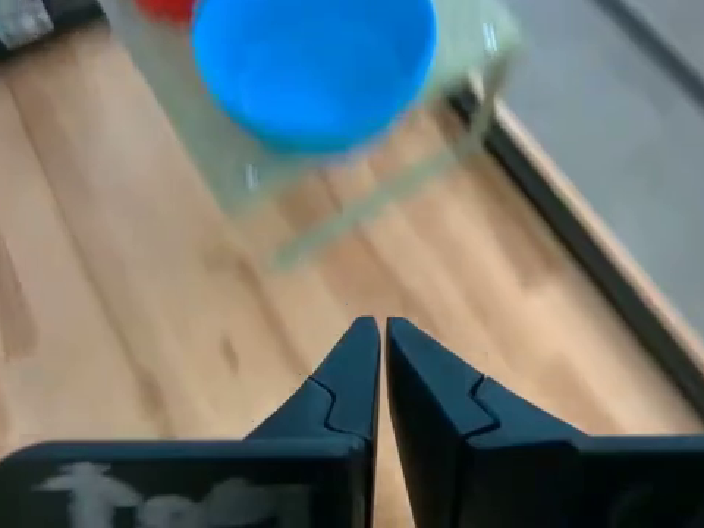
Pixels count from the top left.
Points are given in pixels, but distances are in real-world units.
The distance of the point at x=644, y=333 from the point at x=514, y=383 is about 11.0 cm.
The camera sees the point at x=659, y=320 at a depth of 37.1 cm.
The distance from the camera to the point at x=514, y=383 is 36.6 cm.
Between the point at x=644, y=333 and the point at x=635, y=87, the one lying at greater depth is the point at x=635, y=87.
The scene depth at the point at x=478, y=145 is 42.7 cm.
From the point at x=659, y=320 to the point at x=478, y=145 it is 20.3 cm.
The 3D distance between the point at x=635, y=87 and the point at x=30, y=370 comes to 169.7 cm.
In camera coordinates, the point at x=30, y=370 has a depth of 37.5 cm.
